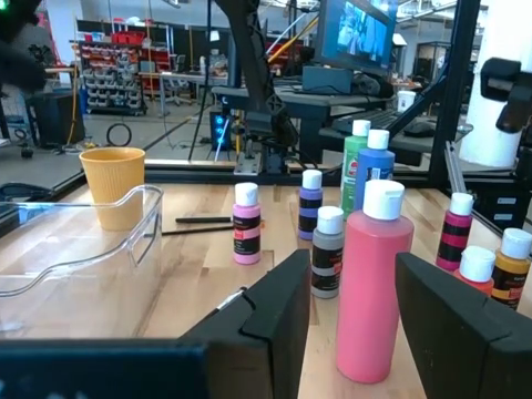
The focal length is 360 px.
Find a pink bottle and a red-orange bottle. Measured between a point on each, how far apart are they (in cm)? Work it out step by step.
Pink bottle: pixel (247, 212), depth: about 43.4 cm
Red-orange bottle: pixel (474, 273), depth: about 30.3 cm
Gap across the image: about 22.4 cm
Depth gap = 43.4 - 30.3 = 13.1 cm
Straight-line distance = sqrt(gap across the image^2 + depth gap^2) = sqrt(22.4^2 + 13.1^2) = 25.9 cm
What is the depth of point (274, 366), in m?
0.062
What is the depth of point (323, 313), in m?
0.379
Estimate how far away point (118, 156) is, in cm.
52.5
